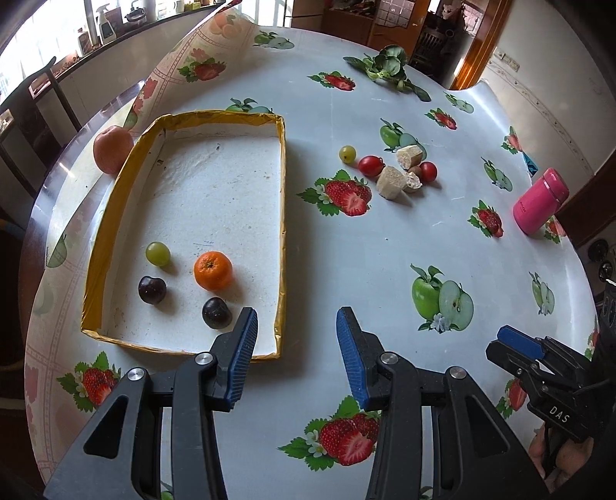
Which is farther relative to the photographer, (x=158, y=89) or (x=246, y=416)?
(x=158, y=89)

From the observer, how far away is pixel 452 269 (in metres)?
0.247

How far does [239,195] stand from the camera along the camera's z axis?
264 mm

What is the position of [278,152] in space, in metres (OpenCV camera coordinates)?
(-0.024, -0.134, 0.298)

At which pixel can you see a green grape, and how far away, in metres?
(347, 153), 0.295 metres

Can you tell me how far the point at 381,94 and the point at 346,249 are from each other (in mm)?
363

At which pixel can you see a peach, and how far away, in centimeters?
(112, 148), 23.6 centimeters

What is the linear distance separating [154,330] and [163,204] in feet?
0.485

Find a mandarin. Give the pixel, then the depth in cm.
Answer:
[213,270], 19.4 cm

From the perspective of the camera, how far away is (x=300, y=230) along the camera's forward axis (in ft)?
0.836

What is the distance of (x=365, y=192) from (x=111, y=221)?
30.5 cm

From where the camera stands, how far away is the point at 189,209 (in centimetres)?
25.1

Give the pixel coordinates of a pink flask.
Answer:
(540, 199)

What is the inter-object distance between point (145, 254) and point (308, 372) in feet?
0.673

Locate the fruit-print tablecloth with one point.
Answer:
(385, 269)

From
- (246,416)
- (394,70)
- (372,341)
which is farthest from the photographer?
(394,70)

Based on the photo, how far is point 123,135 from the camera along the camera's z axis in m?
0.245

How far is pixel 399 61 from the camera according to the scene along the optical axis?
1.200ft

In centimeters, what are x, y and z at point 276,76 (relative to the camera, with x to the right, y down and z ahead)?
(-3.7, -32.2, 34.7)

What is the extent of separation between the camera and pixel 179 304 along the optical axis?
204mm

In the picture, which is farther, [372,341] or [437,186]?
[437,186]

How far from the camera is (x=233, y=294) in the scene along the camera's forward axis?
0.704 feet
